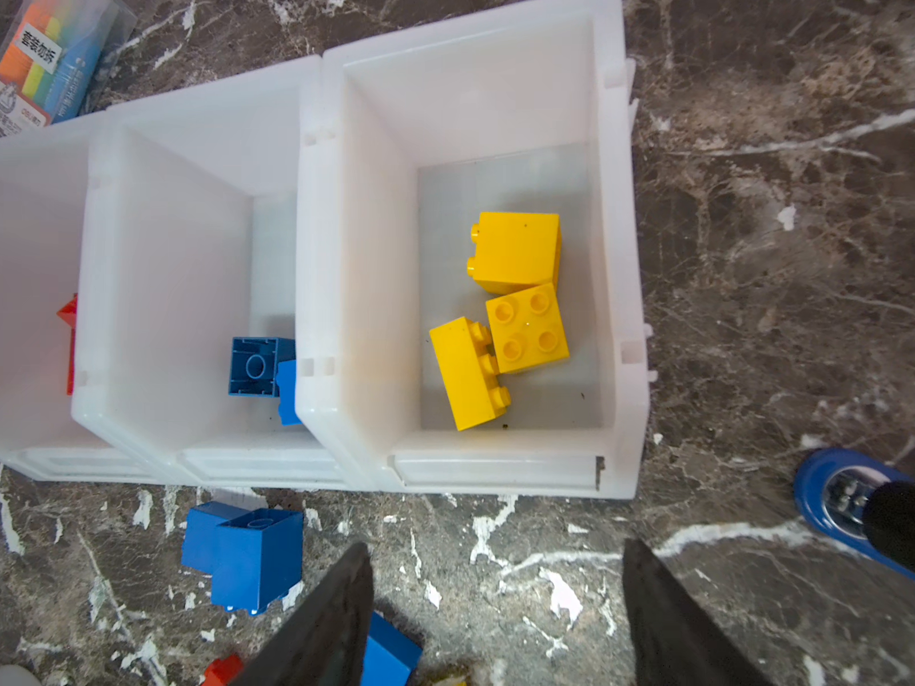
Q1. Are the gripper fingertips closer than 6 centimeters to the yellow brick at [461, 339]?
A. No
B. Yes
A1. A.

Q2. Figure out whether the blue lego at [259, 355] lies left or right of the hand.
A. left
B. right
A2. A.

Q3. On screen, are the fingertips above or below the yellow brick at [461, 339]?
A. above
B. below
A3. B.

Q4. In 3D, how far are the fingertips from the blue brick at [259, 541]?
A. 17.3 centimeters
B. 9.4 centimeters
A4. A.

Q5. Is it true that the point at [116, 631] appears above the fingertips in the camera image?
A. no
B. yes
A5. A.

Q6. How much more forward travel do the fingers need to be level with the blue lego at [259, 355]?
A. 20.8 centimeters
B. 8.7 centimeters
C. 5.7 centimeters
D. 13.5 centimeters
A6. D.

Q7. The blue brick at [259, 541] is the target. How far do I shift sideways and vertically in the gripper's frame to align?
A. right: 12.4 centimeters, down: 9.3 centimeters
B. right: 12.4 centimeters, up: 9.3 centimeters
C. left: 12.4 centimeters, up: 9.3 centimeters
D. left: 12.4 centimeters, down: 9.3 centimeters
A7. D.

